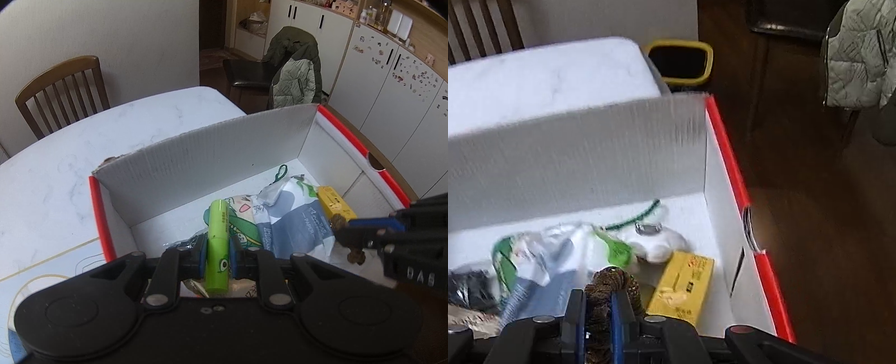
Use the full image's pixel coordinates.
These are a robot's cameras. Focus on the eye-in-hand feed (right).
From where the camera stands, is the red-and-white cardboard box at (537, 163) or the yellow carton at (681, 289) closer?
A: the red-and-white cardboard box
B: the yellow carton
Answer:
B
How far do you reckon pixel (788, 274) is from the yellow carton at (681, 289)?
A: 17 in
B: 38 in
C: 8 in
D: 4 in
Answer:
B
What's the distance from my viewpoint to the green jacket at (868, 29)?
A: 57 in
B: 38 in
C: 88 in
D: 25 in
Answer:
B
How far back from pixel (560, 180) is the yellow-rimmed bin at (679, 62) along the optical axis?
A: 10 in
B: 40 in
C: 20 in
Answer:
B
Do you think pixel (788, 274) or pixel (762, 139) is closer to the camera?
A: pixel (762, 139)
B: pixel (788, 274)
Answer:
B
camera to pixel (735, 305) distance pls
A: 2 in
B: 23 in
C: 11 in
D: 5 in
Answer:
C
